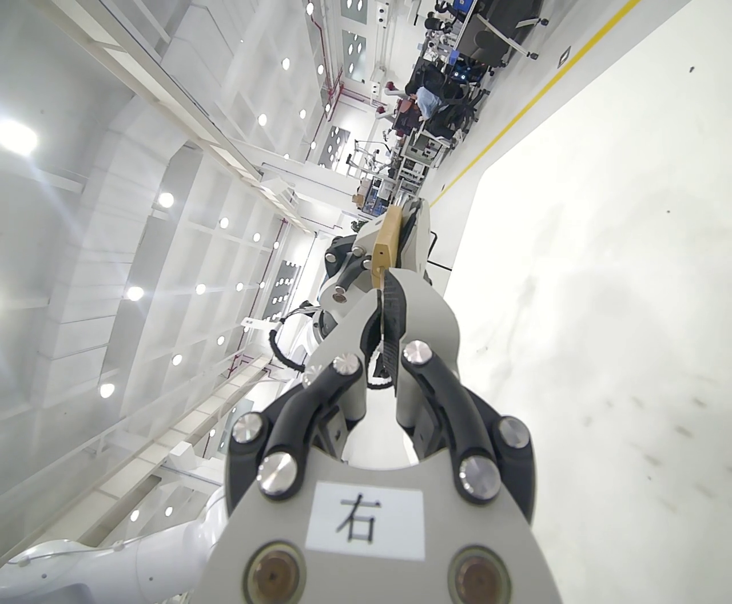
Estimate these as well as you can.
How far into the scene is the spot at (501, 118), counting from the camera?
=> 107.3 in
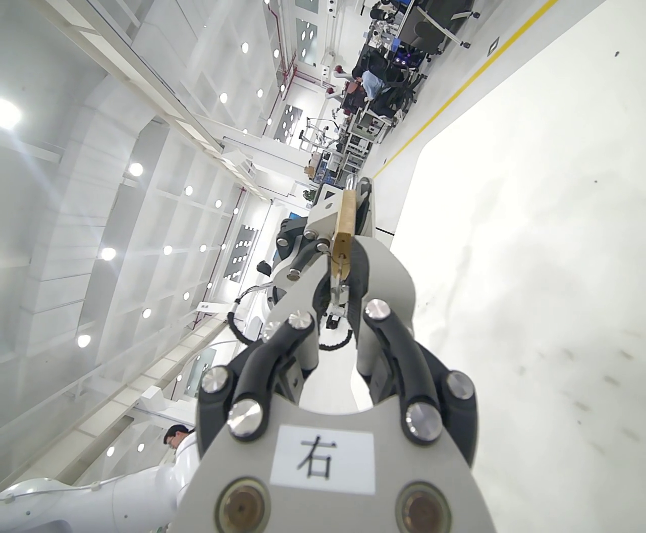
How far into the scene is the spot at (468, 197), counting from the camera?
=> 13.2 in
